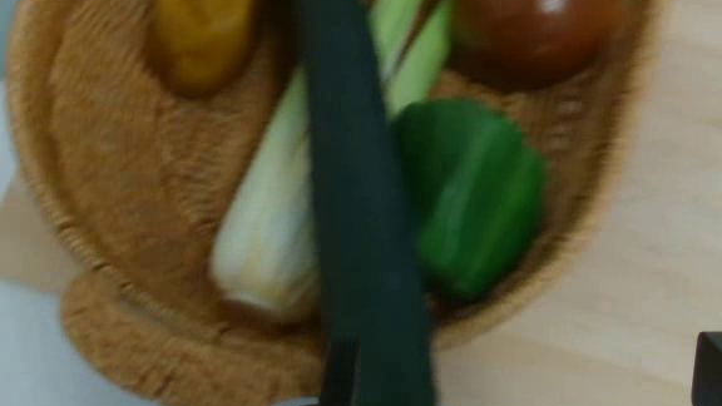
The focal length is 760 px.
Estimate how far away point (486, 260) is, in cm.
32.4
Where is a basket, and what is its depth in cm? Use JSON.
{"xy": [132, 166], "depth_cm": 37.8}
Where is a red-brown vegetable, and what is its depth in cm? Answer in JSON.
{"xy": [530, 28], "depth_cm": 35.8}
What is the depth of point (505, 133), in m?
0.330
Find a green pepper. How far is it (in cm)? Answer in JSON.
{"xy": [474, 172], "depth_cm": 31.7}
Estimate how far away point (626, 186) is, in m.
0.394
